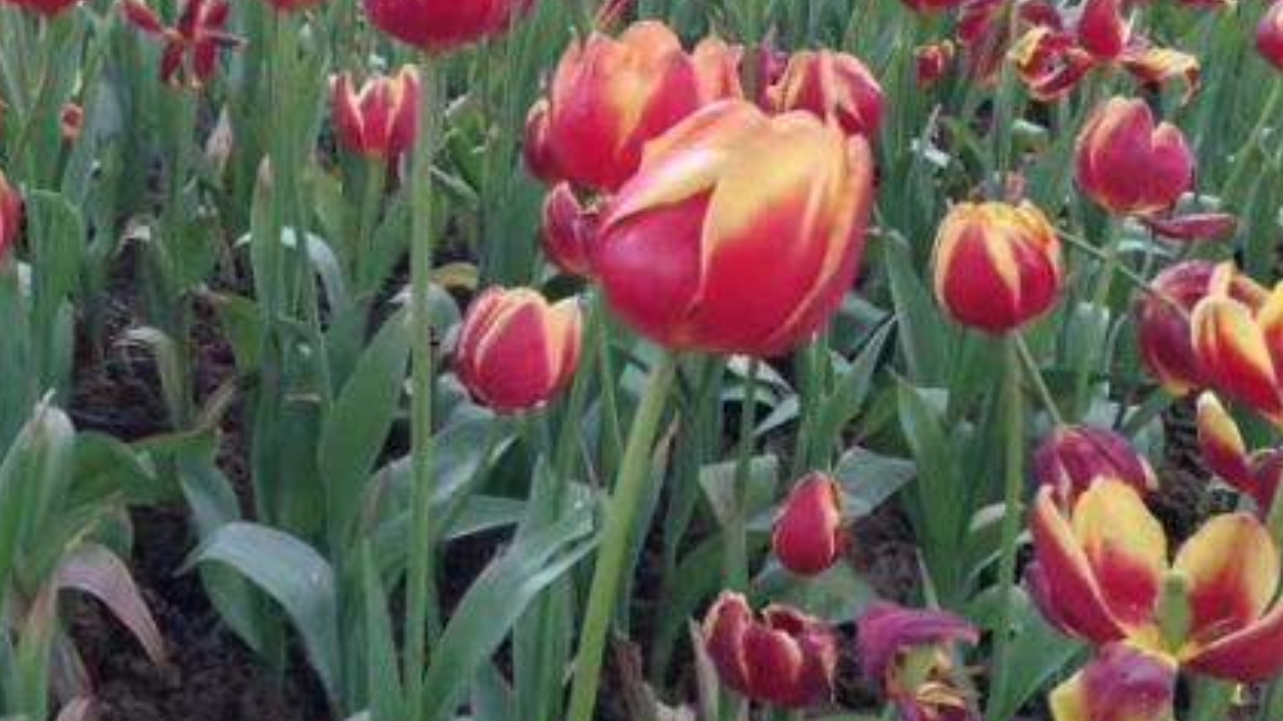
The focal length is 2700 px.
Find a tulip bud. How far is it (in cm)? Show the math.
Position in the image: (734, 230)
Endpoints: (606, 297), (869, 160)
Size in the image = sqrt((869 - 606)^2 + (297 - 160)^2) = 297 px
Physical size: about 6.9 cm
Depth = focal length * physical size / size in the image = 2700 * 6.9 / 297 = 62.7 cm
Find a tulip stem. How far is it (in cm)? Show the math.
Position in the image: (423, 371)
Endpoints: (416, 707), (429, 53)
Size in the image = sqrt((429 - 416)^2 + (707 - 53)^2) = 654 px
Physical size: about 20.1 cm
Depth = focal length * physical size / size in the image = 2700 * 20.1 / 654 = 83.0 cm
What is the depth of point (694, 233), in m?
0.631
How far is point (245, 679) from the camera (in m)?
1.145
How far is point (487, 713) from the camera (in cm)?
94.3
